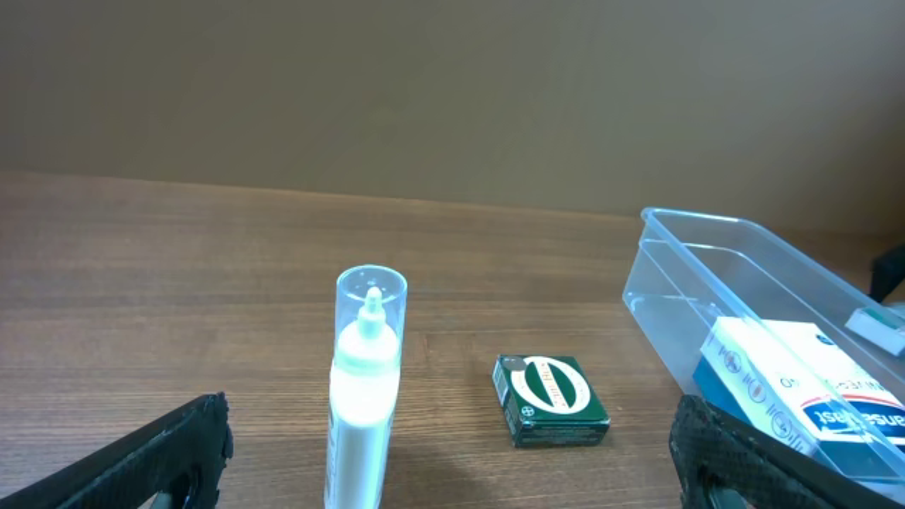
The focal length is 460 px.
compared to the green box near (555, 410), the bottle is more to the left in this shot.
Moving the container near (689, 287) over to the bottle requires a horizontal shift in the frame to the left.
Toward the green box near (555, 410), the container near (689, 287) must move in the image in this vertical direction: down.
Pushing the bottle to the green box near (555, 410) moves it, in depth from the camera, farther
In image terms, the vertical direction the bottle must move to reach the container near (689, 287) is up.
